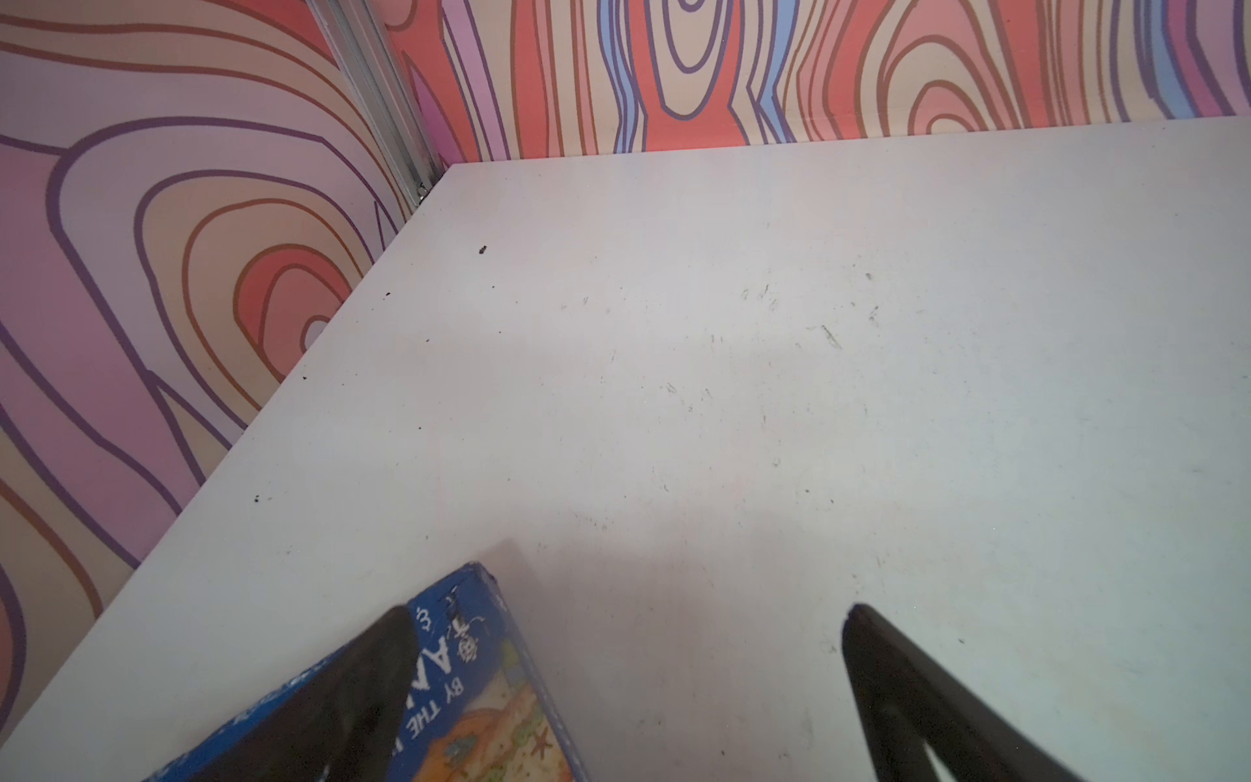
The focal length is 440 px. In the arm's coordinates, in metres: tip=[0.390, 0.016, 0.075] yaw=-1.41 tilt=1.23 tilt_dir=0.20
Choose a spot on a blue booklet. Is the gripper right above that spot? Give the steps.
Blue booklet: pixel (487, 711)
Going straight down, the gripper lands at: (646, 693)
Offset right in the picture ≈ -0.043 m
Offset up in the picture ≈ -0.007 m
Picture right, in the arm's axes = (cos(yaw), sin(yaw)) = (cos(-1.41), sin(-1.41)) = (0.160, -0.987)
Picture up, in the arm's axes = (-sin(yaw), cos(yaw)) = (0.987, 0.160)
Move = offset right × picture right + offset up × picture up = -0.043 × (0.160, -0.987) + (-0.007) × (0.987, 0.160) = (-0.014, 0.041) m
Target = tip + move = (0.390, 0.016) + (-0.014, 0.041) = (0.376, 0.057) m
Distance to move = √((-0.014)² + 0.041²) = 0.043 m
Lined up (within 0.02 m)? 0.043 ≥ 0.02, so no
